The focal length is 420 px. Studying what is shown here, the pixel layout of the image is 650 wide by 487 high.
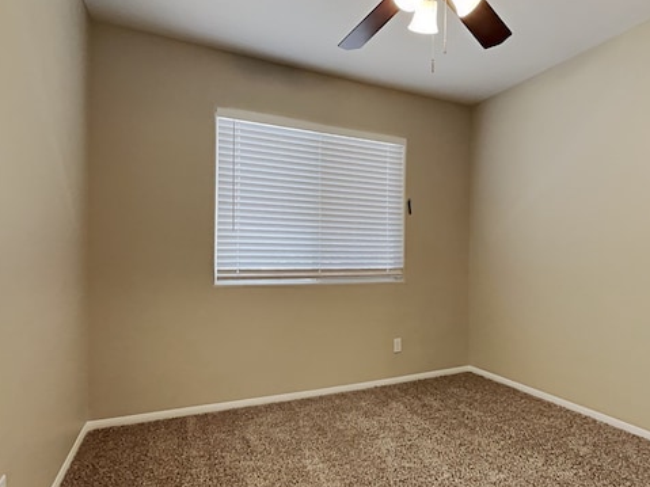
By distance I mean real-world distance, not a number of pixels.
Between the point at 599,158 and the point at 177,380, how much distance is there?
314 centimetres

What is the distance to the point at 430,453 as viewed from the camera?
230 cm

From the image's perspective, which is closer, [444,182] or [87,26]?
[87,26]

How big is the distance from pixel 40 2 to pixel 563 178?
3.10m

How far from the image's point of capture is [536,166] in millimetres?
3126

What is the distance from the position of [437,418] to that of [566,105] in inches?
92.7

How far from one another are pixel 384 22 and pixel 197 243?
1.83 meters

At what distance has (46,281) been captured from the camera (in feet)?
6.05

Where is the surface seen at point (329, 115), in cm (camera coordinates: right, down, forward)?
(4, -100, 328)

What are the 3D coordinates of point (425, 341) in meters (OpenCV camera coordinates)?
(0.89, 0.85, 3.67)

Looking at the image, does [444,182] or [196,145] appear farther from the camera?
[444,182]

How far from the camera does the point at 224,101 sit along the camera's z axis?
2.97 meters

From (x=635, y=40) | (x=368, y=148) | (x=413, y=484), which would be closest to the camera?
(x=413, y=484)

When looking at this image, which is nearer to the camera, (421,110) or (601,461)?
(601,461)

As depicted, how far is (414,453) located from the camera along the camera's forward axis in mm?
2310

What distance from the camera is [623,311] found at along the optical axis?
8.23 feet

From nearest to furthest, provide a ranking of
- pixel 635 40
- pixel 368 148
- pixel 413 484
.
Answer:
pixel 413 484 < pixel 635 40 < pixel 368 148

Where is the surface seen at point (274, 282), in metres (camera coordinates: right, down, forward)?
(-0.35, 0.28, 3.14)

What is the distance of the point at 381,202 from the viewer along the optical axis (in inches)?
139

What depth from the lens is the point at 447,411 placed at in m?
2.89

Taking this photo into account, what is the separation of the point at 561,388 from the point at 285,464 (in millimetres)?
2016

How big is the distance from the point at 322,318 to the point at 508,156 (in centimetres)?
202

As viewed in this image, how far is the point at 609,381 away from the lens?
2.60 metres
